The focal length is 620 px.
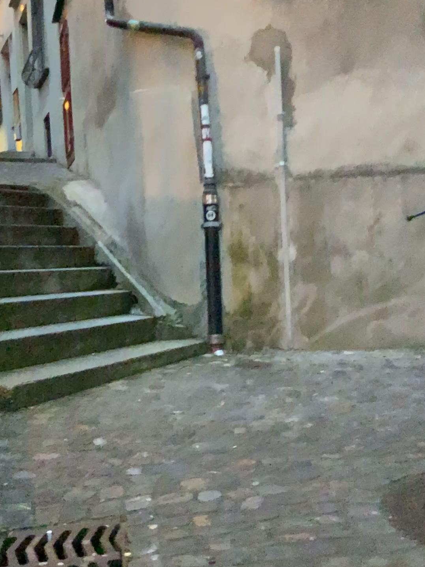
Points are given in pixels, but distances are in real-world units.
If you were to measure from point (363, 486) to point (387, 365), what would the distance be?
1.82 m

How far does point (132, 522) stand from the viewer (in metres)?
1.98

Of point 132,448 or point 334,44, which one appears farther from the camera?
point 334,44

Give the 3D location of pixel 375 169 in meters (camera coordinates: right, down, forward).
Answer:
(1.24, -0.86, 4.68)

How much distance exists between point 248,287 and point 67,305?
1.32 m

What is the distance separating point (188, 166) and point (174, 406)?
7.17ft

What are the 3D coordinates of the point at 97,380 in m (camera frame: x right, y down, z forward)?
(-0.66, 0.55, 3.61)

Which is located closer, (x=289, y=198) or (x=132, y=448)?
(x=132, y=448)

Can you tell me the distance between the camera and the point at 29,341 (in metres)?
3.71

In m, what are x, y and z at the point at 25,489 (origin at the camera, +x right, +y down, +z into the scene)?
(-0.67, 0.74, 2.25)

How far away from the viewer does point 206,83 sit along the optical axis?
4.78 meters

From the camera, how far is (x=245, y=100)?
15.7 feet

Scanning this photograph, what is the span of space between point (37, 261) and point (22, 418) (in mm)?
1905

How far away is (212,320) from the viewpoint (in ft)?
15.2

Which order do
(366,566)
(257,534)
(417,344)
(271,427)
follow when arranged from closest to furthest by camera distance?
1. (366,566)
2. (257,534)
3. (271,427)
4. (417,344)

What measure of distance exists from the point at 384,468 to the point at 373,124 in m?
3.15

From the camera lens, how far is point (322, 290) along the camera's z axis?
463cm

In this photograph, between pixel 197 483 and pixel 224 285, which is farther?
pixel 224 285

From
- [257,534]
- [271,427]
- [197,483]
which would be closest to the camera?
[257,534]

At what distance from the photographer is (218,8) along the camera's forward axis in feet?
15.8

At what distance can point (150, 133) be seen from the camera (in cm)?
484

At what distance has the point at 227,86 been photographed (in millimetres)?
4791

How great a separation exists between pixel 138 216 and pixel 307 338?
1.62m
